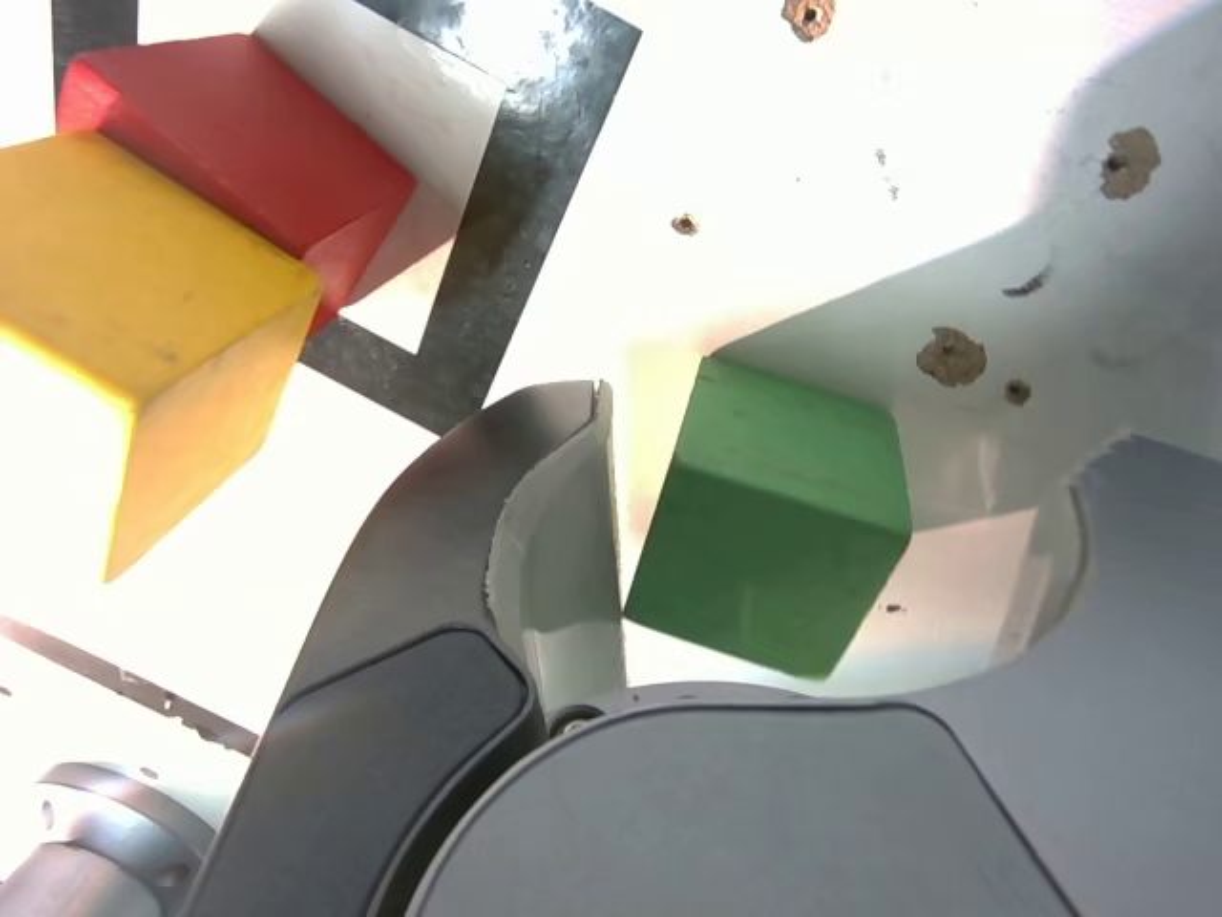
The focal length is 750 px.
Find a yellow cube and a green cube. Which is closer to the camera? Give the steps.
Yellow cube: pixel (155, 323), depth: about 9.1 cm
Green cube: pixel (783, 520), depth: about 11.8 cm
Compare the depths: 9.1 < 11.8
Answer: yellow cube
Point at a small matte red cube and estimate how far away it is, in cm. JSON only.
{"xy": [210, 109], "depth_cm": 11.6}
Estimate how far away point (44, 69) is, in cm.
15.1
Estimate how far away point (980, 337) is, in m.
0.136
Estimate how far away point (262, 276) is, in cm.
10.7
